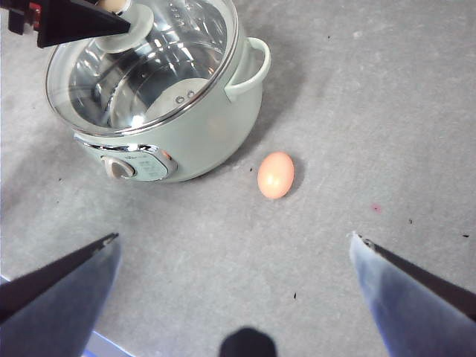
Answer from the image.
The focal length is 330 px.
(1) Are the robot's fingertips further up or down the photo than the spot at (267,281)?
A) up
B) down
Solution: A
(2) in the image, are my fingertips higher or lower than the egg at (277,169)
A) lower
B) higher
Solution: A
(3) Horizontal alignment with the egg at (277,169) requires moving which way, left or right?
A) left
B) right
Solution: B
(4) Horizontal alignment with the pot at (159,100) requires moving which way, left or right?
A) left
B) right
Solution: A
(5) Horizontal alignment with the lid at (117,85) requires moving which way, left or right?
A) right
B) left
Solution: B
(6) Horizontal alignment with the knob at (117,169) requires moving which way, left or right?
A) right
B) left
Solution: B
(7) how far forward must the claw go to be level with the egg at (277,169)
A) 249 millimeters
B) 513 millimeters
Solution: A
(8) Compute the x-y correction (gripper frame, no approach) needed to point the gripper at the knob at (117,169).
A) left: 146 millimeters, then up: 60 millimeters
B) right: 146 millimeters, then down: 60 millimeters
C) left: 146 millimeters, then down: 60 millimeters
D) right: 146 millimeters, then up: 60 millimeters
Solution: C
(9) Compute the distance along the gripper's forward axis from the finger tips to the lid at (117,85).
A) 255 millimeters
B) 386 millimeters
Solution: B
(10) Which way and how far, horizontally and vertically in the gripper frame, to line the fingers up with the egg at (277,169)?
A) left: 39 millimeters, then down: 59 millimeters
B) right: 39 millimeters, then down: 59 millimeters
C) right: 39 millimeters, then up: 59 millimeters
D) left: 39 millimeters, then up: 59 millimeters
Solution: B
